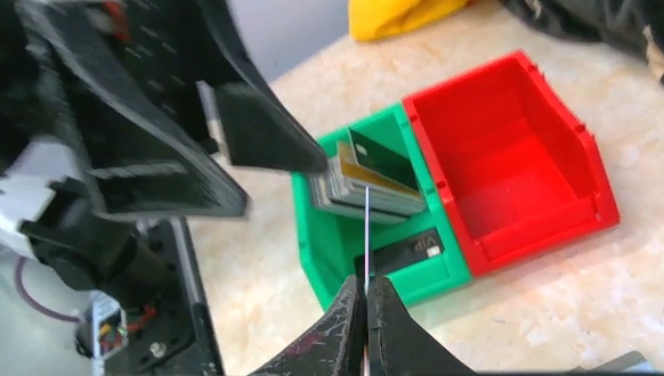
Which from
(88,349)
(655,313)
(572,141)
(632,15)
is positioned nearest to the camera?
(655,313)

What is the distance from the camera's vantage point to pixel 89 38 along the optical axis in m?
0.23

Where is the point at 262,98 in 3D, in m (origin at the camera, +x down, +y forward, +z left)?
(-0.047, 0.272, 0.036)

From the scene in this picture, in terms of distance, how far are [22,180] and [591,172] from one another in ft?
1.58

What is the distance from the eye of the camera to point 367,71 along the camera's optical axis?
0.67 m

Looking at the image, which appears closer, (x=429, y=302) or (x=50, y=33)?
(x=50, y=33)

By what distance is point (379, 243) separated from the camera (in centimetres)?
47.0

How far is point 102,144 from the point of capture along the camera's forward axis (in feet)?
0.80

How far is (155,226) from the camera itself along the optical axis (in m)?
0.62

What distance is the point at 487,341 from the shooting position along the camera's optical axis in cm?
36.3

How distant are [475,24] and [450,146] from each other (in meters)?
0.23

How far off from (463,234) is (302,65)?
0.46m

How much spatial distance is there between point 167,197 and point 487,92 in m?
0.33

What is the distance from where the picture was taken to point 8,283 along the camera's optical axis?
0.70m

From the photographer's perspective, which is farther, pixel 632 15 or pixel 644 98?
pixel 644 98

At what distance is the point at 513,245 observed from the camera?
36.4 centimetres

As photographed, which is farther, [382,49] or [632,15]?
[382,49]

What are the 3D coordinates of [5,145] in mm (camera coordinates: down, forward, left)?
(-26, 337, 206)

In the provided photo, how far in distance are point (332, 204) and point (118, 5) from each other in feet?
0.78

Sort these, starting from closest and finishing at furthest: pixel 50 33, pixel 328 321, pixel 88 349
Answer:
pixel 328 321 < pixel 50 33 < pixel 88 349

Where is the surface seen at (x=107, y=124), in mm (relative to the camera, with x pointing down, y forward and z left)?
(-29, 242, 103)

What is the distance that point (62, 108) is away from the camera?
23.4 centimetres

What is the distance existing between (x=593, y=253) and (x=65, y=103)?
0.36 metres
